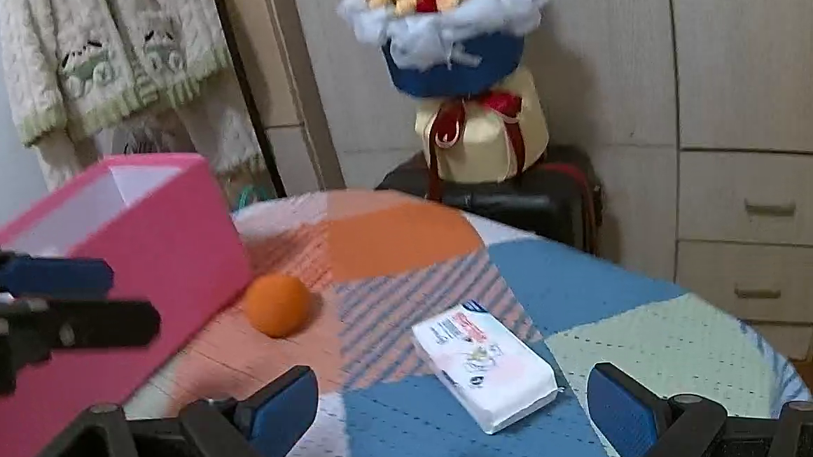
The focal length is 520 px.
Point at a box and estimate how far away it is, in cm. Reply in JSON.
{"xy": [155, 218], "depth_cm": 31.1}
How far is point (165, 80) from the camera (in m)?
1.00
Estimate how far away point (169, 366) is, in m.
0.33
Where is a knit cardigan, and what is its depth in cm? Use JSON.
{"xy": [112, 31], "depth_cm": 86.7}
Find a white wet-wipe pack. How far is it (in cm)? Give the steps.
Position in the image: (489, 369)
Opposite edges: (450, 391), (515, 336)
Span in the image = √((515 − 450)² + (391 − 336)²) = 85 px
True span ≈ 4.5 cm
Depth = focal length × true span ÷ span in the image = 520 × 4.5 ÷ 85 = 27.5 cm
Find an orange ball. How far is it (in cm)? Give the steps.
Position in the image: (275, 303)
Opposite edges: (260, 277), (296, 331)
Span in the image = √((296 − 260)² + (331 − 277)²) = 65 px
True span ≈ 4.3 cm
Depth = focal length × true span ÷ span in the image = 520 × 4.3 ÷ 65 = 34.4 cm
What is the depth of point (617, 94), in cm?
81.8
